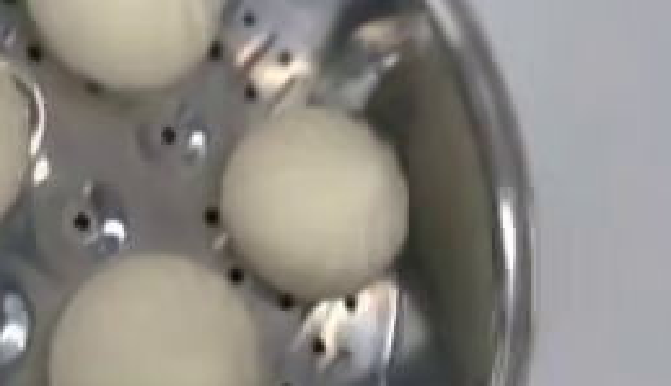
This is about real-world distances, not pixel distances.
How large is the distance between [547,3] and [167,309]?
0.31 meters

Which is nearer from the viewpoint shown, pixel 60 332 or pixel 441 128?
pixel 60 332

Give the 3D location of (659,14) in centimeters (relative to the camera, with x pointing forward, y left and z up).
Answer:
(49.5, -17.2, 9.6)

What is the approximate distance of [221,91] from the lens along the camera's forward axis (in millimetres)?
346

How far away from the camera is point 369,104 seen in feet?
1.18

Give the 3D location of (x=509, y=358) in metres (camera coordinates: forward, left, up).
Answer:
(0.317, -0.061, -0.060)

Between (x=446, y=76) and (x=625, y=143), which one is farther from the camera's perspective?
(x=625, y=143)

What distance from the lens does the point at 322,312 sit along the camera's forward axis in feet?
1.12

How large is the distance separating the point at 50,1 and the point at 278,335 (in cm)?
15.1

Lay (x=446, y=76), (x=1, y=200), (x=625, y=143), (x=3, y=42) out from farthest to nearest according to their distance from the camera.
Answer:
(x=625, y=143)
(x=446, y=76)
(x=3, y=42)
(x=1, y=200)

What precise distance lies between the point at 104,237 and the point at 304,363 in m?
0.09

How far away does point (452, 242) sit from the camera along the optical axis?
13.58 inches

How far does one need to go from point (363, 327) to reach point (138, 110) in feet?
0.41

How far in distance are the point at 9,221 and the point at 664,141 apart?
13.61 inches

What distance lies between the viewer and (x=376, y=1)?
0.35m

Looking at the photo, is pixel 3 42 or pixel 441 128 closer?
pixel 3 42

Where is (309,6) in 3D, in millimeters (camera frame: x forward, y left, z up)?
(360, 12, 77)

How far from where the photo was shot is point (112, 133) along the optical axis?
0.32 metres

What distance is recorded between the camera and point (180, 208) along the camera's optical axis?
1.063 feet

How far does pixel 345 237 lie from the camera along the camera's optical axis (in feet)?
1.04

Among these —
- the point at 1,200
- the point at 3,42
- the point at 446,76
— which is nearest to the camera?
the point at 1,200

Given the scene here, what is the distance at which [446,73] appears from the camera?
13.70 inches

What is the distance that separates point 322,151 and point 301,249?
0.123 feet
